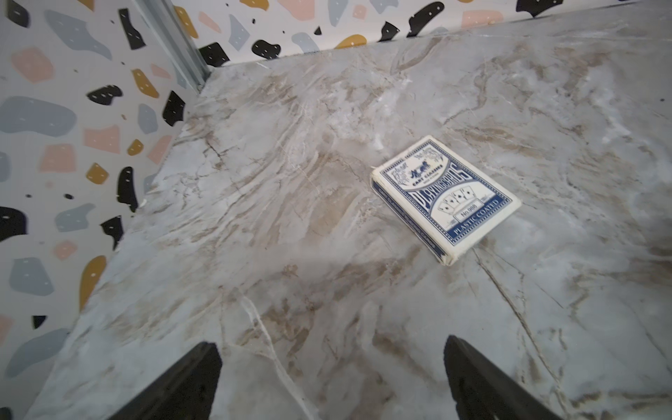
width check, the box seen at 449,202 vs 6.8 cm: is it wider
Yep.
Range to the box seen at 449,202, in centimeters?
Approximately 17.4 cm.
